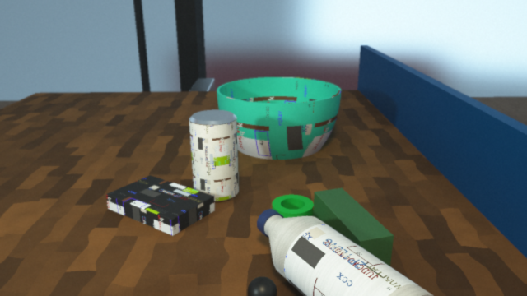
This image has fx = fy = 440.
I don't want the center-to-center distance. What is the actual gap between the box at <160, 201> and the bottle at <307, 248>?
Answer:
roughly 10.4 centimetres
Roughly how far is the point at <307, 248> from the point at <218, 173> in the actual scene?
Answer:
roughly 23.4 centimetres
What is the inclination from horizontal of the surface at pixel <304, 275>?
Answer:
roughly 75 degrees
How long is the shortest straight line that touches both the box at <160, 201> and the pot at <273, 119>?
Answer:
roughly 17.7 centimetres
